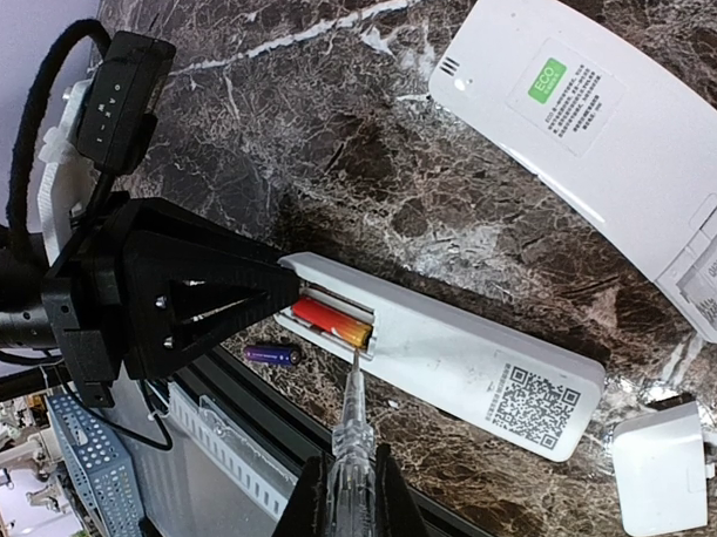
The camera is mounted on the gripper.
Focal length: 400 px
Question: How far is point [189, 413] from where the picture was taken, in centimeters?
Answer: I'd say 31.8 centimeters.

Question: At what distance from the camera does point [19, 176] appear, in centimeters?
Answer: Its depth is about 8.7 centimeters.

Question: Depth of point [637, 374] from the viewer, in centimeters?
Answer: I'd say 11.8 centimeters.

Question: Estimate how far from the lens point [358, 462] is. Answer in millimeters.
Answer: It's roughly 85 millimeters from the lens.

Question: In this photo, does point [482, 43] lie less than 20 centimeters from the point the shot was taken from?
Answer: yes

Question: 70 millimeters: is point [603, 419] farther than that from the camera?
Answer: yes

